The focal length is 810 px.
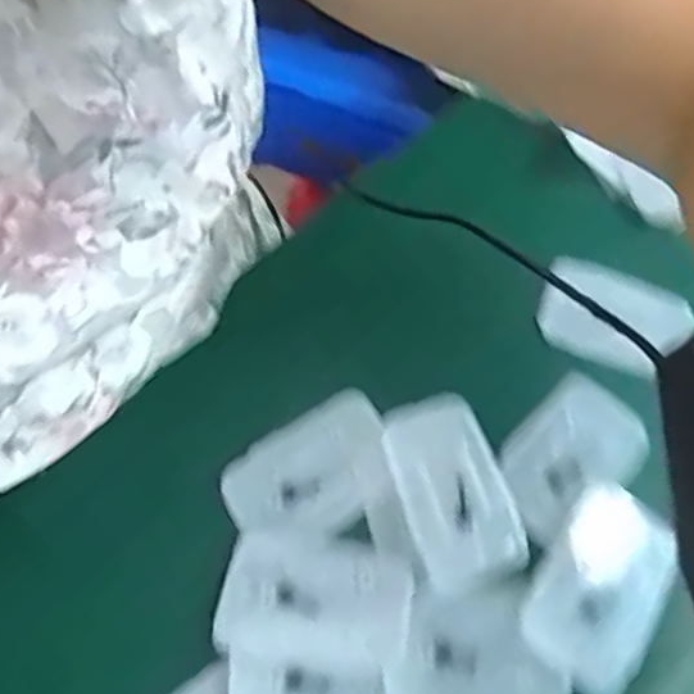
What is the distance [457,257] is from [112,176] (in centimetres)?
27.2

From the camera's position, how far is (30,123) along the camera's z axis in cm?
17.8

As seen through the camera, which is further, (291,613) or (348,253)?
(348,253)

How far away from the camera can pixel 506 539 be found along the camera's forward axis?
332 millimetres

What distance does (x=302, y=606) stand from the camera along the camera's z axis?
0.318 meters

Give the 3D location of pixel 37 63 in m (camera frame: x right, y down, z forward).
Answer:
(-0.065, -0.061, 0.173)

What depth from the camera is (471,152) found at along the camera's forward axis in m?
0.444

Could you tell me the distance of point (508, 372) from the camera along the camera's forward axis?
432 millimetres

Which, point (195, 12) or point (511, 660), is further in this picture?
point (511, 660)

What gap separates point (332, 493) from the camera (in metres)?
0.341

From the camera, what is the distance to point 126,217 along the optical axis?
20.2 centimetres

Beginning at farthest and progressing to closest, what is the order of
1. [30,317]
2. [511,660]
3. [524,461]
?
[524,461] → [511,660] → [30,317]

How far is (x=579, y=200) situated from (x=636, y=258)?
4.3cm

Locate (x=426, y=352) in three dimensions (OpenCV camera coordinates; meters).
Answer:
(0.046, 0.001, 0.451)

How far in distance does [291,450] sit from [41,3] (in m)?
0.219

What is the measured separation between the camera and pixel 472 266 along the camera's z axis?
431mm

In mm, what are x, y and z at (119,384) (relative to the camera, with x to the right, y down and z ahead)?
(-64, 9, 243)

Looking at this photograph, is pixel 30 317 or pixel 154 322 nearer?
pixel 30 317

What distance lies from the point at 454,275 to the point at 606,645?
198mm

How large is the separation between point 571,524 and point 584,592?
2.6cm

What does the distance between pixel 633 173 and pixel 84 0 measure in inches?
12.25

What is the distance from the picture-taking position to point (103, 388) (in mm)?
240

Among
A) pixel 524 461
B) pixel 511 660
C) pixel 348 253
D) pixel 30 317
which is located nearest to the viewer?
pixel 30 317
